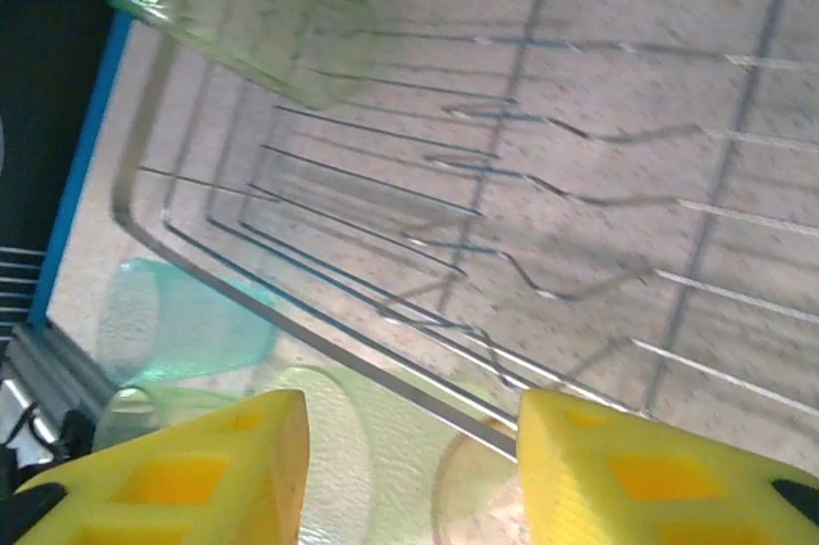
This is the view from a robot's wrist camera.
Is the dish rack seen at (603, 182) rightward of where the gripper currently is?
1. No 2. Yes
2. Yes
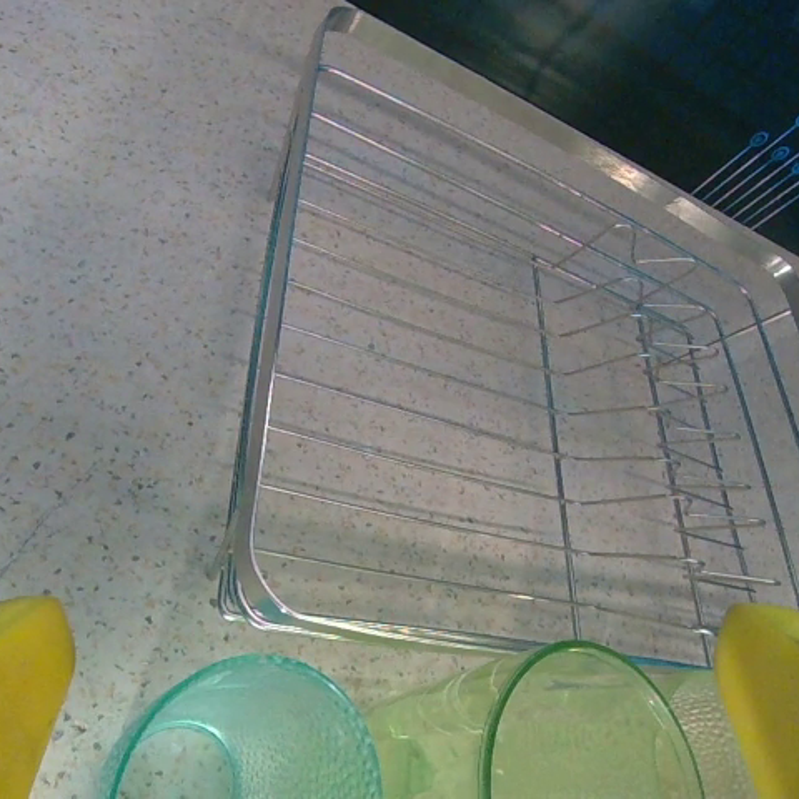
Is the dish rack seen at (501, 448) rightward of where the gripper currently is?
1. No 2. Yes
2. Yes
